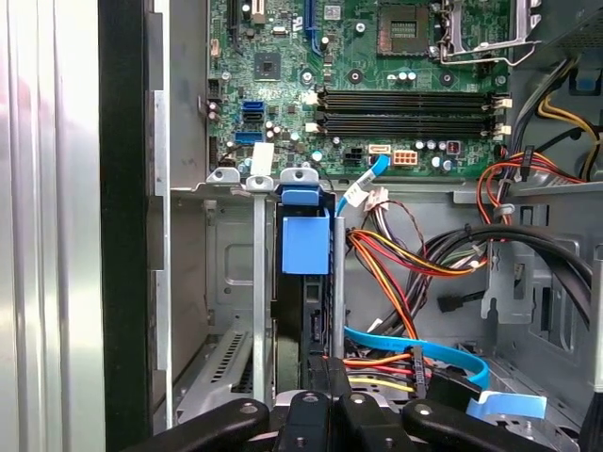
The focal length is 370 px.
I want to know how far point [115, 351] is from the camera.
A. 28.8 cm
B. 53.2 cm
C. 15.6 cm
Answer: C
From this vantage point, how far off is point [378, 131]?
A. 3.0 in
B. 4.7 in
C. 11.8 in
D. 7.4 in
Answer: C
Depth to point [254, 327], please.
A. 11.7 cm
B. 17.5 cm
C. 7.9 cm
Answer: B
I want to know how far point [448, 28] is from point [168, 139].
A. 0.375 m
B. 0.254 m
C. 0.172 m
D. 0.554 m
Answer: B
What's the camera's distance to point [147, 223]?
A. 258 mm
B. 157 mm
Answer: B
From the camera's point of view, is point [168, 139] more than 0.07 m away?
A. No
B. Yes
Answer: B
